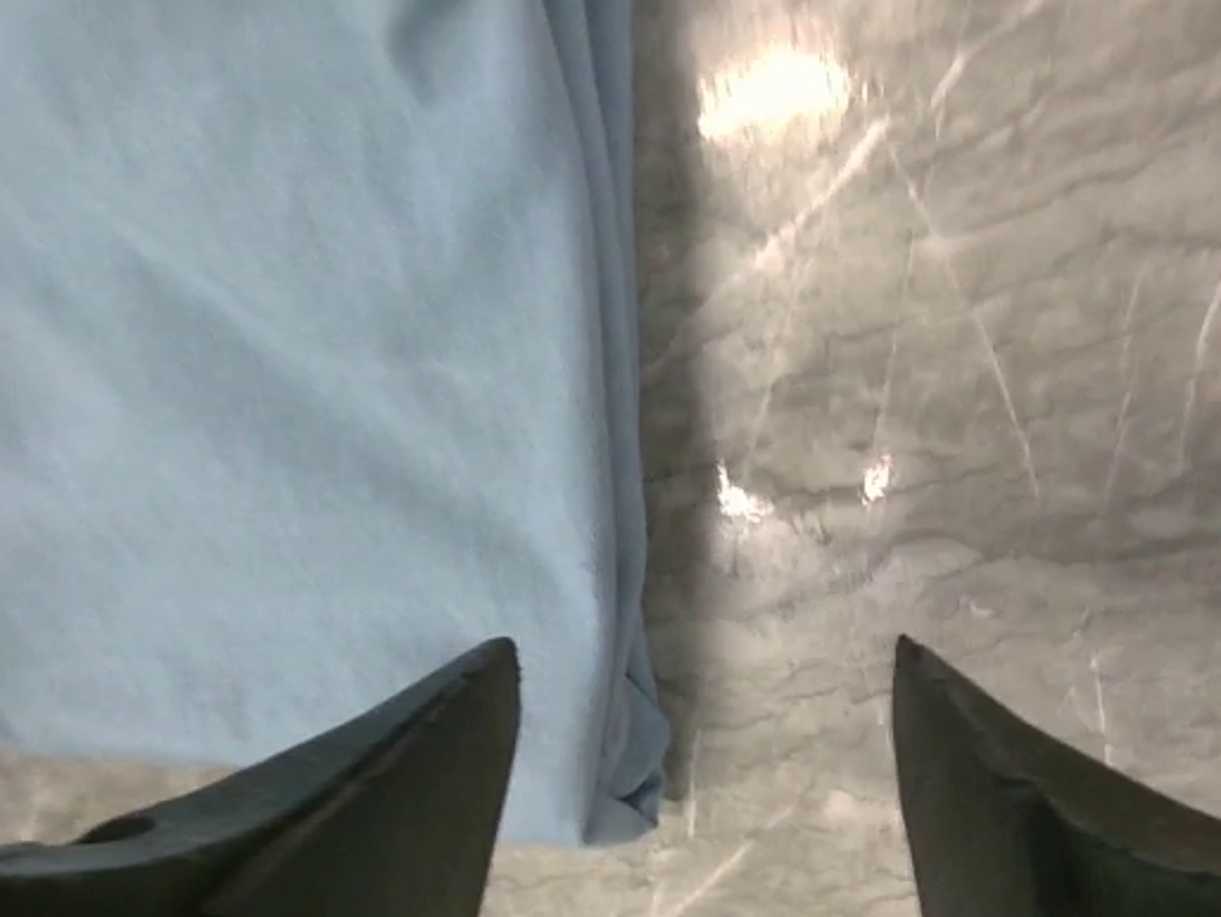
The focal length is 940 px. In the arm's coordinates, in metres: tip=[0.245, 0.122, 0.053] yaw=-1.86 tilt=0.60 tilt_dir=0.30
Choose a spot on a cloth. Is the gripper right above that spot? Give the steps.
Cloth: pixel (295, 262)
Spot straight below the gripper: (789, 562)
Offset right in the image ≈ -0.079 m
Offset up in the image ≈ 0.059 m
Image right, in the arm's axes = (cos(yaw), sin(yaw)) = (cos(-1.86), sin(-1.86)) = (-0.285, -0.958)
Image up, in the arm's axes = (-sin(yaw), cos(yaw)) = (0.958, -0.285)
Move = offset right × image right + offset up × image up = -0.079 × (-0.285, -0.958) + 0.059 × (0.958, -0.285) = (0.079, 0.059) m
New position = tip + move = (0.245, 0.122) + (0.079, 0.059) = (0.324, 0.181) m
Length of the move = √(0.079² + 0.059²) = 0.099 m
Lined up (within 0.02 m)? 0.099 ≥ 0.02, so no
